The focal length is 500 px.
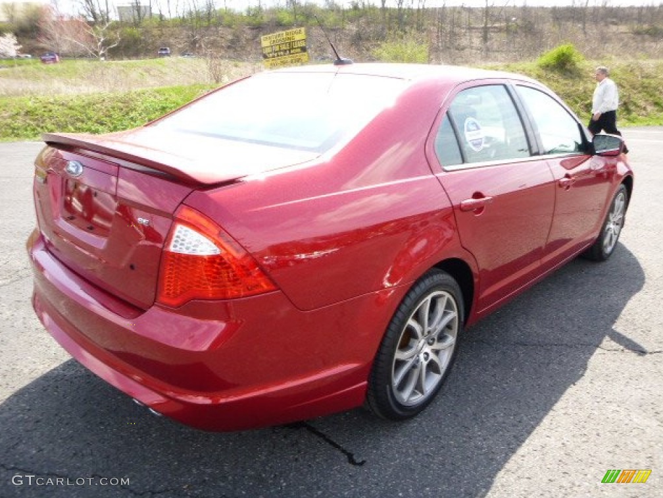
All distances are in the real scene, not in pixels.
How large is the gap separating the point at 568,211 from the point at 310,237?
2342 mm

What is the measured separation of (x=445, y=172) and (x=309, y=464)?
1.40 m

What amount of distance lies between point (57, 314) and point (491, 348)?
7.62 feet

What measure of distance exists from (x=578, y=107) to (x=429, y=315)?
2080 centimetres

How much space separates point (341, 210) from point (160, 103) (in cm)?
1640

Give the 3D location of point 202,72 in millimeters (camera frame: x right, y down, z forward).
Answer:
(-7876, -10818, 30900)

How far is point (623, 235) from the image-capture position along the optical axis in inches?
210

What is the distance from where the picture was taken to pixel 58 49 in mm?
60746

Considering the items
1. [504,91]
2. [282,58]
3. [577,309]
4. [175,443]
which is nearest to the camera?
[175,443]

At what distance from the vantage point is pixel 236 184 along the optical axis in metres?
1.68

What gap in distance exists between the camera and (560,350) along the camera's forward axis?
3.03 metres

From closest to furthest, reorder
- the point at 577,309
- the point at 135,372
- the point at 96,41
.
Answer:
the point at 135,372 < the point at 577,309 < the point at 96,41

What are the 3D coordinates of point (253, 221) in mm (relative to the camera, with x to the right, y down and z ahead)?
(-251, -88, 1623)

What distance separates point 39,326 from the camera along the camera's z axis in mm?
3094

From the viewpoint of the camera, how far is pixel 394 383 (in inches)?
88.2

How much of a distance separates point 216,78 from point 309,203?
20226 mm

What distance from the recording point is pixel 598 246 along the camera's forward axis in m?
4.36

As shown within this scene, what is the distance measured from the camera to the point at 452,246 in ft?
7.49

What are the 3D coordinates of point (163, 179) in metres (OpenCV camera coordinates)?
(-0.56, -0.23, 1.68)

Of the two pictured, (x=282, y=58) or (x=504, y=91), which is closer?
(x=504, y=91)

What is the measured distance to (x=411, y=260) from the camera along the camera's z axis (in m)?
2.07

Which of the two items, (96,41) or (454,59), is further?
(96,41)
